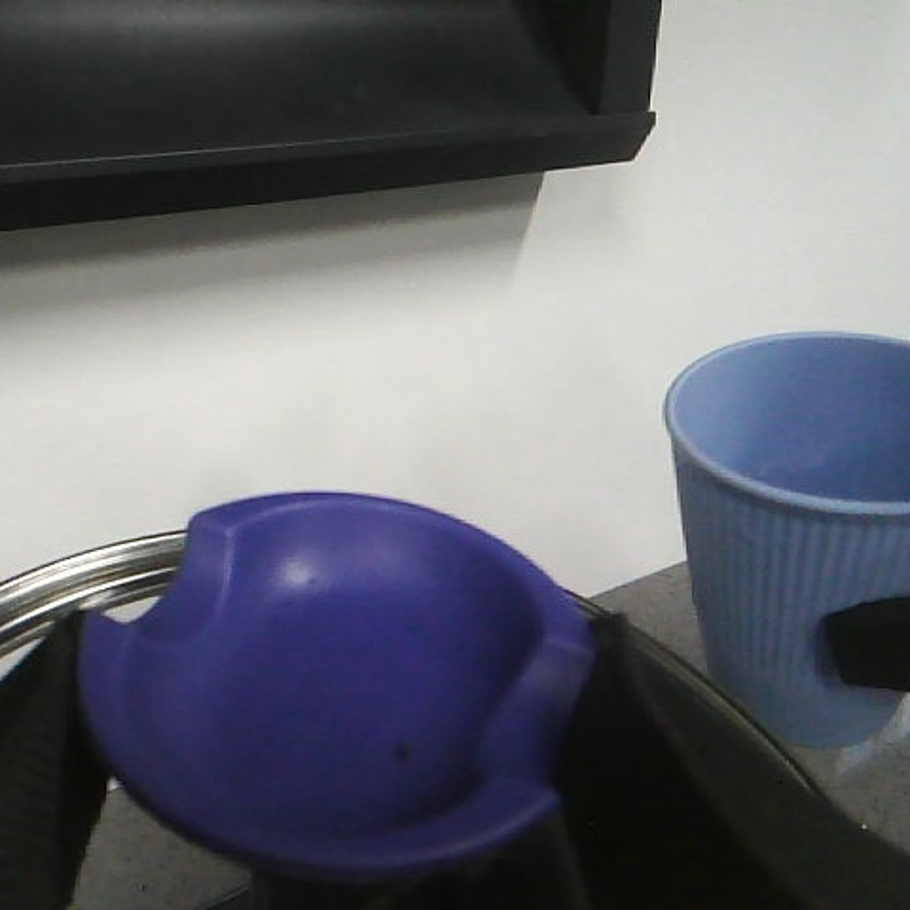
Q1. if the hand moves 40 cm straight ahead, does it still fall short of the pale-blue ribbed cup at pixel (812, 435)
Yes or no?
A1. no

Q2. Can you see if the pale-blue ribbed cup is left of the fingertips? Yes or no?
A2. no

